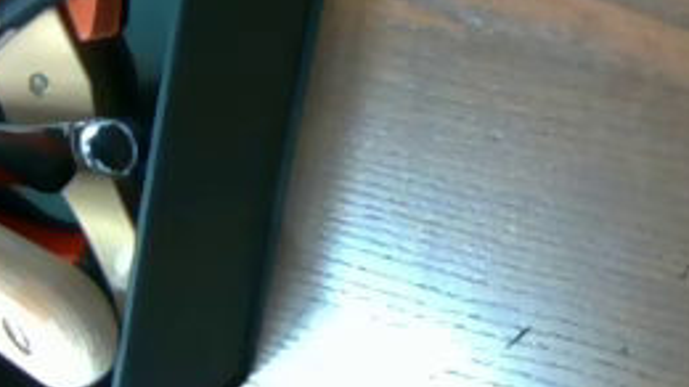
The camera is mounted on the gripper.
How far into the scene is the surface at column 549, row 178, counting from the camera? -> 10 inches
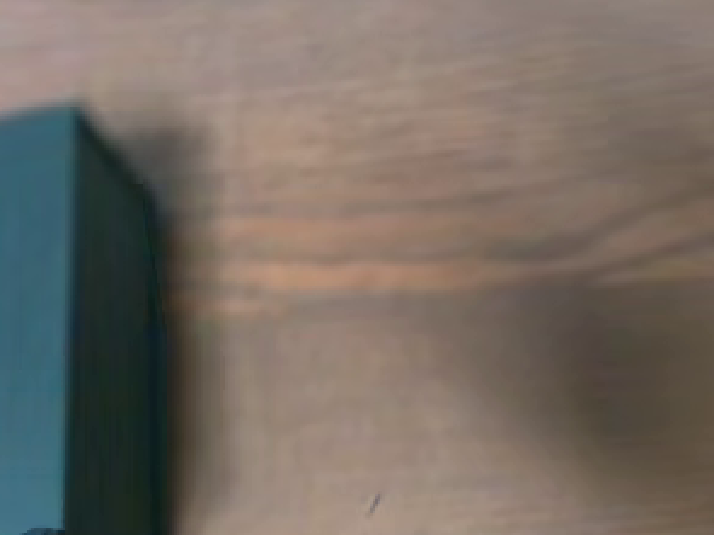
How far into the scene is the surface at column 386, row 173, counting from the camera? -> 15 inches
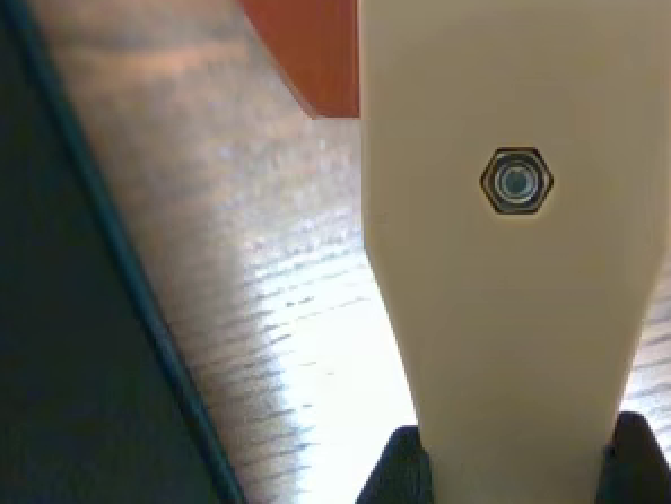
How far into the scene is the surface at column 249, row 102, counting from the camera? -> 7 inches
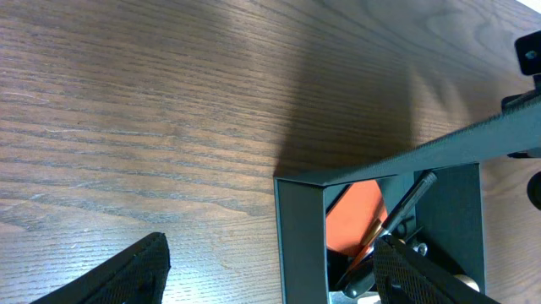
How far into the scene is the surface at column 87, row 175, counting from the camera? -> 8 inches
